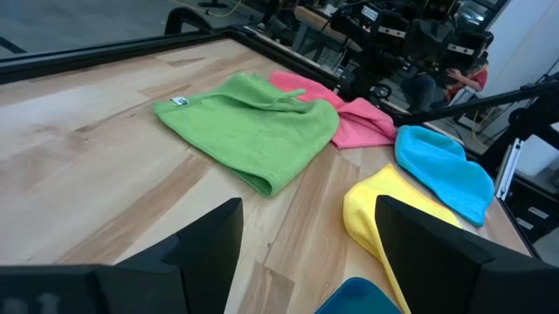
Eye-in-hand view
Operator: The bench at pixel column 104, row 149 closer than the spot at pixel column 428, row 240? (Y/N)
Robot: N.
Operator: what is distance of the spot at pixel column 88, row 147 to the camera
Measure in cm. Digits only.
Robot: 26.0
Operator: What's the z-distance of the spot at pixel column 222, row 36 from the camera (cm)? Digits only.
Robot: 66.1
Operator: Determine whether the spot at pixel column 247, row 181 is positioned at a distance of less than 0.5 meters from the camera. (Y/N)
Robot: Y.
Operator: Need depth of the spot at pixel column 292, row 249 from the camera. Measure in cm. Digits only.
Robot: 26.8
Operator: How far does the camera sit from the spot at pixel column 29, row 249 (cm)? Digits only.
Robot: 18.0
